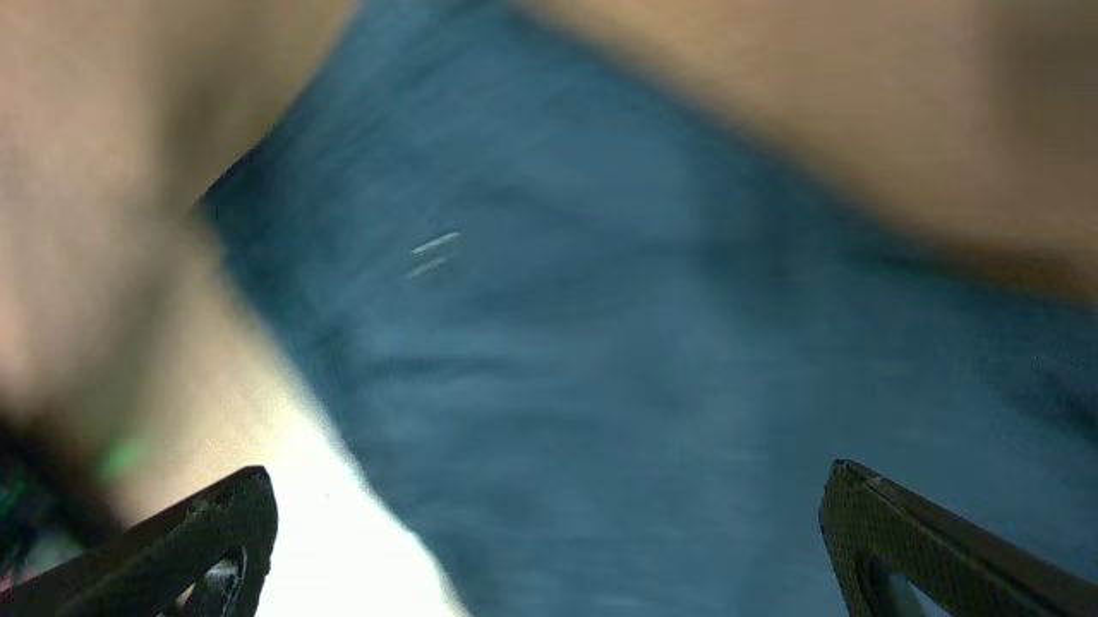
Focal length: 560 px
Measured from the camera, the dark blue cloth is 28.5cm away.
